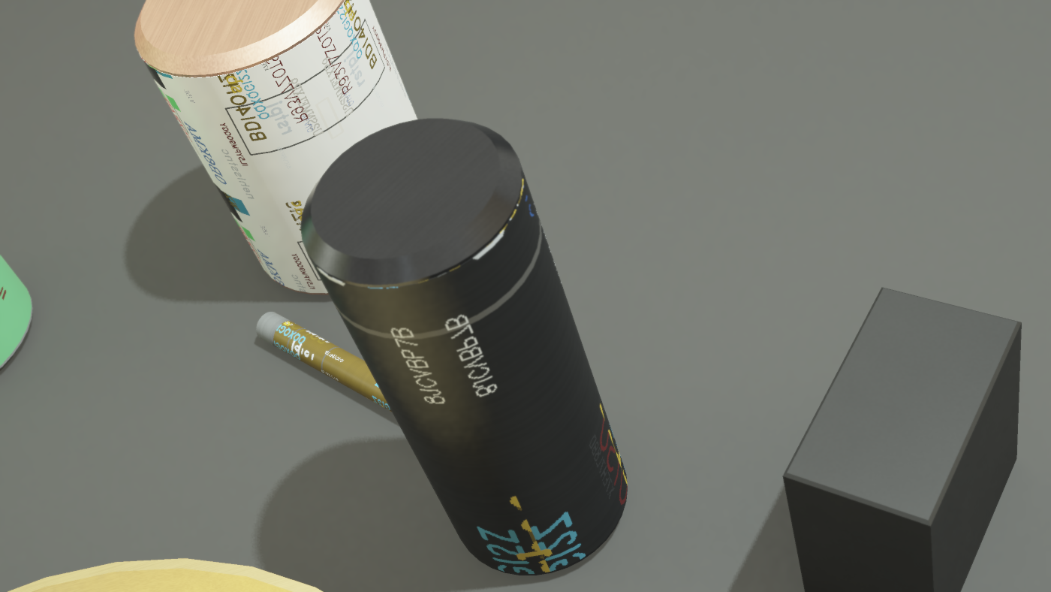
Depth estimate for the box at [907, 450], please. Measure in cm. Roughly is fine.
31 centimeters
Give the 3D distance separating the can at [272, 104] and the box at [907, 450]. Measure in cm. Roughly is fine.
22 centimeters
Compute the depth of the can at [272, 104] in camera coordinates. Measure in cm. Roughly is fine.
41 centimeters
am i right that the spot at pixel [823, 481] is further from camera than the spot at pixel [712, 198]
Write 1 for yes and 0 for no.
0
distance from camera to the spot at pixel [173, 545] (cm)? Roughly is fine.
42 centimeters
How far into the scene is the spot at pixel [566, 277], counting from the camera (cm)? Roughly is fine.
46 centimeters
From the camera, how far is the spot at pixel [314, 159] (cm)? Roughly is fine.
43 centimeters
